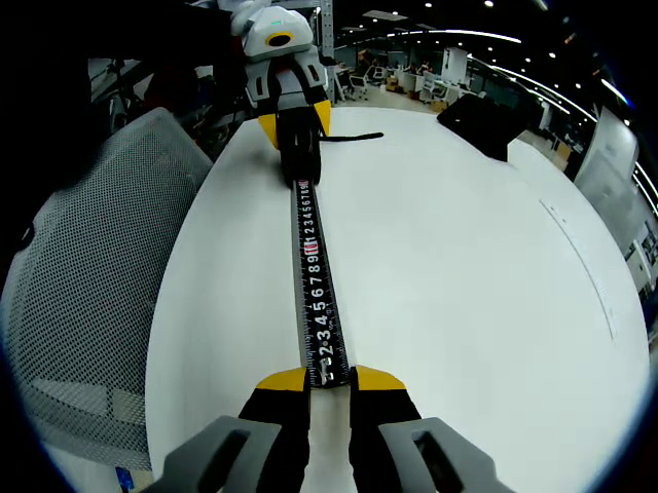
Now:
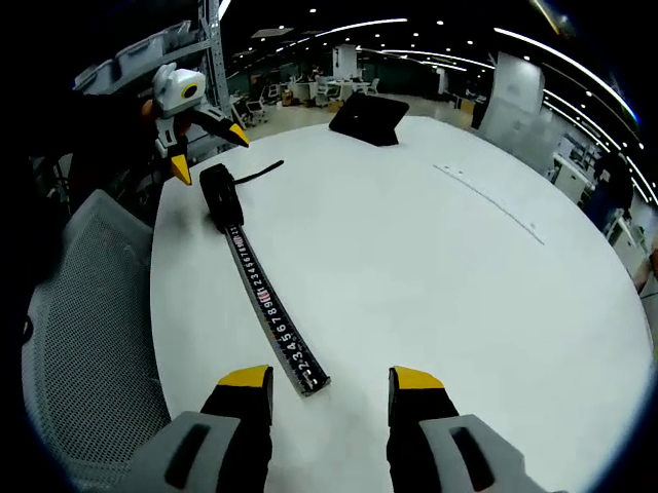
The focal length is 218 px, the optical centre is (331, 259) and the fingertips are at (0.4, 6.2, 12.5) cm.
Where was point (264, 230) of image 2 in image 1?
[338, 193]
